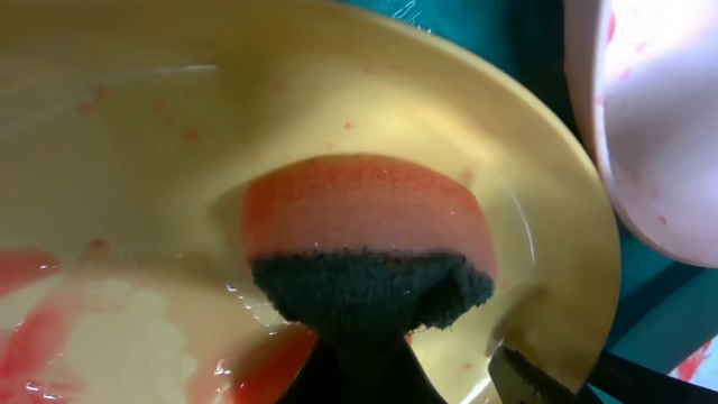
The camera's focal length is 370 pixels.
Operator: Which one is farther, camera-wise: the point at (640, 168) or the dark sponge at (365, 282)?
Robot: The point at (640, 168)
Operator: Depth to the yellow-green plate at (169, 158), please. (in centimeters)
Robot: 7.4 cm
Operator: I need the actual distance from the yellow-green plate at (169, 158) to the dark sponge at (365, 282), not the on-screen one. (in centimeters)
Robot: 4.8 cm
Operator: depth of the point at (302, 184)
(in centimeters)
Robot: 7.9 cm
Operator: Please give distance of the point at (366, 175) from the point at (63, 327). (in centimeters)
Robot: 8.1 cm
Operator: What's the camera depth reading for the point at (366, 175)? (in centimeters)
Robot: 8.0 cm
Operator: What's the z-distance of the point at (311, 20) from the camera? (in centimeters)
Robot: 6.5 cm
